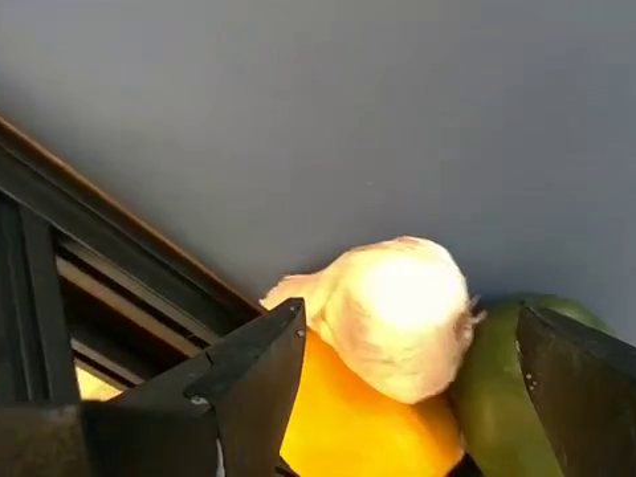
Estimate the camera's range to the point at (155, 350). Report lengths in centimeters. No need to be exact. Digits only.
18

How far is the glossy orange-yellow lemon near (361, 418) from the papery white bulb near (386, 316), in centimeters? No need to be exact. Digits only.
3

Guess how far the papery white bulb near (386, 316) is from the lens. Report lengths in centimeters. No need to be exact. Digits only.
11

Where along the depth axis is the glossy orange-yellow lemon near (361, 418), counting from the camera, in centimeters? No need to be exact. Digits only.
12

